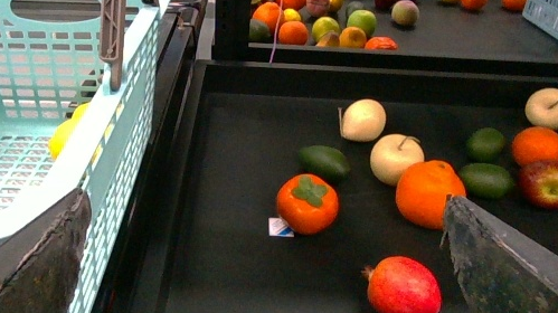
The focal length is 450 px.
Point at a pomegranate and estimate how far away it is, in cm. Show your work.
Position in the image: (404, 292)
Edges: (373, 306), (435, 278)
Size in pixels = √((435 − 373)² + (306 − 278)²) = 68 px
True size ≈ 7.6 cm
Depth = focal length × true size / size in pixels = 450 × 7.6 / 68 = 50.3 cm
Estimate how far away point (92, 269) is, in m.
0.328
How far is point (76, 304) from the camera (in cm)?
29.9
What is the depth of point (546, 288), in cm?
7.1
